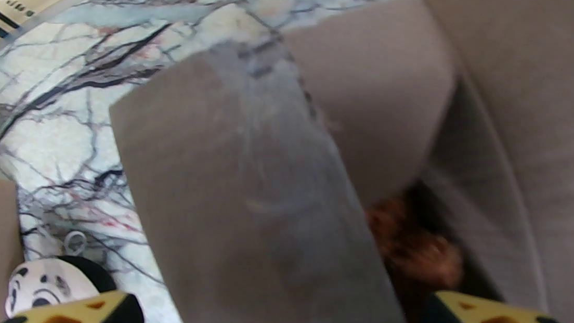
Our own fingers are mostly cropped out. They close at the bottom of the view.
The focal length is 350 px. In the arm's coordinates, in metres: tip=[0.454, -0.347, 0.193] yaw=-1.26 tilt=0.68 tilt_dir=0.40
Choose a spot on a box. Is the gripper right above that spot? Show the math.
Box: pixel (397, 87)
Where the gripper would land: (264, 303)
Offset right in the picture ≈ 0.043 m
Offset up in the picture ≈ 0.065 m
Picture right, in the arm's axes = (cos(yaw), sin(yaw)) = (cos(-1.26), sin(-1.26)) = (0.306, -0.952)
Picture up, in the arm's axes = (-sin(yaw), cos(yaw)) = (0.952, 0.306)
Move = offset right · picture right + offset up · picture up = 0.043 · (0.306, -0.952) + 0.065 · (0.952, 0.306) = (0.075, -0.021) m
New position = tip + move = (0.454, -0.347) + (0.075, -0.021) = (0.529, -0.368) m
Distance to move = √(0.075² + (-0.021)²) = 0.078 m
Lined up (within 0.02 m)? 0.078 ≥ 0.02, so no
